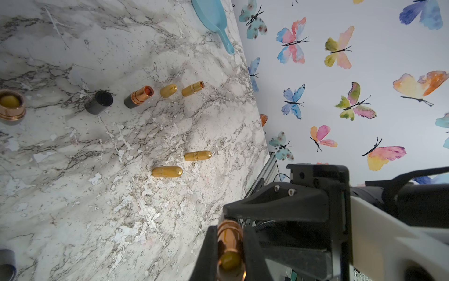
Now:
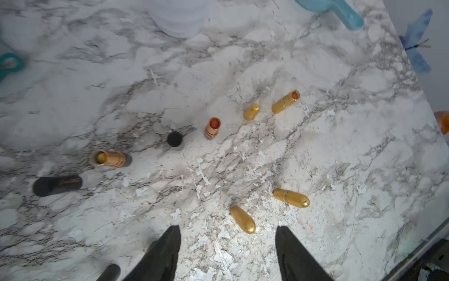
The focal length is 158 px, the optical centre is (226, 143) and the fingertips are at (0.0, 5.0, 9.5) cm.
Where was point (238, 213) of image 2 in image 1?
[163, 168]
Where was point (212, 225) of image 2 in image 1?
[136, 185]
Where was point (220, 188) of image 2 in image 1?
[142, 153]
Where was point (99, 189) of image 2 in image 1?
out of view
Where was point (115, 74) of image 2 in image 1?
out of view
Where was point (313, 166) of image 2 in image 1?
[208, 138]
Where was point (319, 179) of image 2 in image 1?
[212, 147]
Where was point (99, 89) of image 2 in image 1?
out of view
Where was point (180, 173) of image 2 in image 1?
[98, 138]
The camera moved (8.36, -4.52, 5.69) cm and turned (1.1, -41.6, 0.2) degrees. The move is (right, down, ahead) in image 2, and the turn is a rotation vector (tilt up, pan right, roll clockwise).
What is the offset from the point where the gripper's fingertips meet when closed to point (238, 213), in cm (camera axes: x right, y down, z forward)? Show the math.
In image 1: (163, 168)
Lens distortion: small
With the camera's turn undone = (163, 168) rotated by (-1.1, 41.6, -0.2) degrees = (283, 171)
Shift in x = 283 - 238 = 45 px
Pixels from centre = 283 - 226 = 57 px
Depth = (focal length * move right - pixels from centre * move ahead) / shift = (158 * 8.36 - 57 * 5.69) / 45 = (1320.88 - 324.33) / 45 = 996.55 / 45 = 22.1 cm
Right of the camera ≈ 1.6 cm
Down from the camera ≈ 9.2 cm
From the fingertips = (right, down, depth) - fingertips = (1.6, 9.2, 22.1) - (0.0, 5.0, 9.5) = (1.6, 4.2, 12.6) cm
Would closing now pinch that exact spot? no
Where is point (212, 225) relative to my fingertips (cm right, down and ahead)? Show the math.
In image 1: (136, 185)
Lens distortion: small
With the camera's turn undone = (136, 185) rotated by (-1.1, 41.6, -0.2) degrees = (259, 184)
Shift in x = 259 - 212 = 47 px
Pixels from centre = 259 - 226 = 33 px
Depth = (focal length * move right - pixels from centre * move ahead) / shift = (158 * 8.36 - 33 * 5.69) / 47 = (1320.88 - 187.77) / 47 = 1133.11 / 47 = 24.1 cm
Right of the camera ≈ -2.1 cm
Down from the camera ≈ 11.7 cm
From the fingertips = (right, down, depth) - fingertips = (-2.1, 11.7, 24.1) - (0.0, 5.0, 9.5) = (-2.1, 6.7, 14.6) cm
Would closing now pinch that exact spot? no
